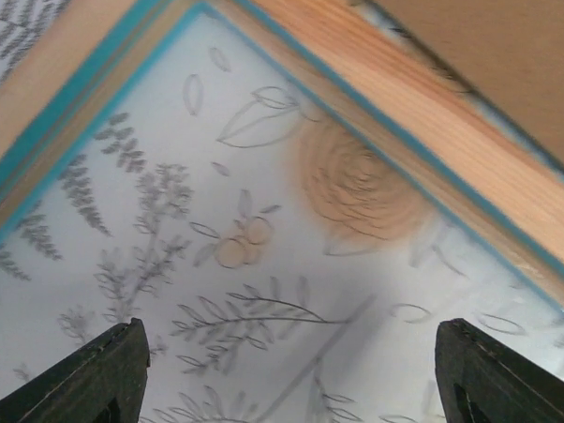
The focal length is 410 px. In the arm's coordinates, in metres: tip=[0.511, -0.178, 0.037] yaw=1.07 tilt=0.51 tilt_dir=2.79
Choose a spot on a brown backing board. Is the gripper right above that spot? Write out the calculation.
Brown backing board: pixel (556, 40)
Where the gripper would land: (297, 320)
Gap right in the image ≈ 0.074 m
Gap up in the image ≈ 0.077 m
Image right, in the arm's axes = (cos(yaw), sin(yaw)) = (cos(1.07), sin(1.07)) = (0.480, 0.877)
Image up, in the arm's axes = (-sin(yaw), cos(yaw)) = (-0.877, 0.480)
Move = gap right × image right + gap up × image up = 0.074 × (0.480, 0.877) + 0.077 × (-0.877, 0.480) = (-0.032, 0.102) m
Goal = tip + move = (0.511, -0.178) + (-0.032, 0.102) = (0.479, -0.076) m
Length of the move = √((-0.032)² + 0.102²) = 0.107 m
Lined up (within 0.02 m)? 0.107 ≥ 0.02, so no
